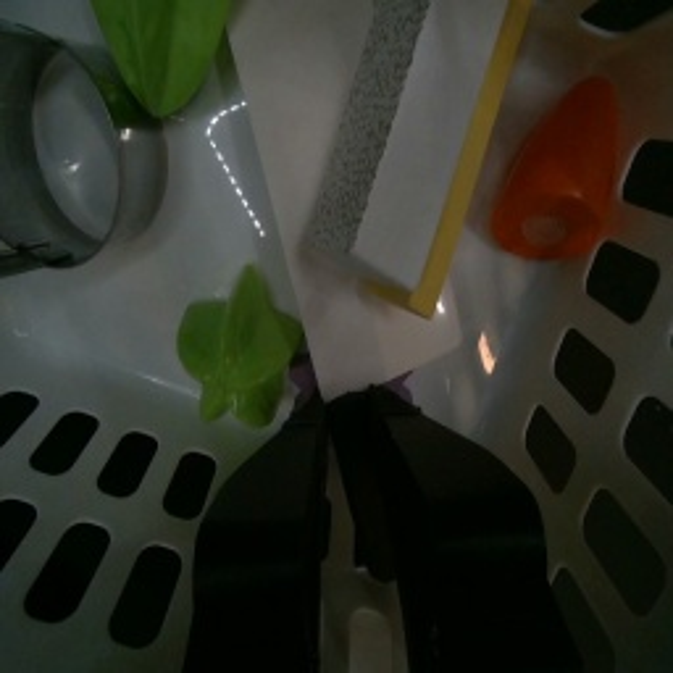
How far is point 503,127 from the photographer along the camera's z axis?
151 mm

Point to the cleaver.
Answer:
[306,148]

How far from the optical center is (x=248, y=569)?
0.07m

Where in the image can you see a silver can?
(69, 159)

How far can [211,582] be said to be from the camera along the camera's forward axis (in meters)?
0.07

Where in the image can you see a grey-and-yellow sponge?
[421,145]

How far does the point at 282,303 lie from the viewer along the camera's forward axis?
0.17 m
